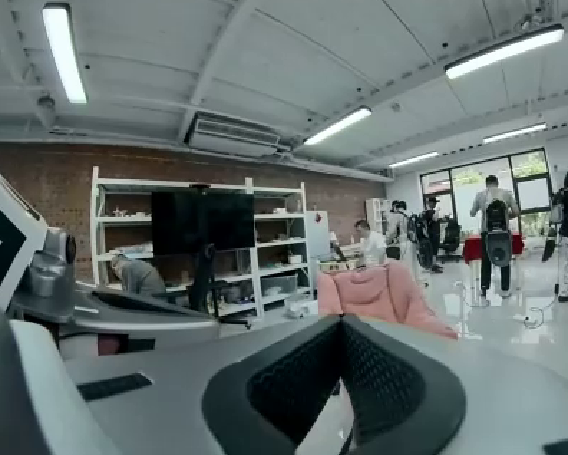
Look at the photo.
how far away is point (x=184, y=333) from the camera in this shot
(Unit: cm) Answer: approximately 13.2 cm
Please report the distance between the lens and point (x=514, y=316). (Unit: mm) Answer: approximately 1358 mm
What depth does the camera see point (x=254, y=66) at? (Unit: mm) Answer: approximately 2020 mm
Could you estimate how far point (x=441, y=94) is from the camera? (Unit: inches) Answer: approximately 84.3 in
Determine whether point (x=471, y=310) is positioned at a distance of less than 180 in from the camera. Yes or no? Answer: yes
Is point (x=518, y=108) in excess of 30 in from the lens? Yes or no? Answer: yes
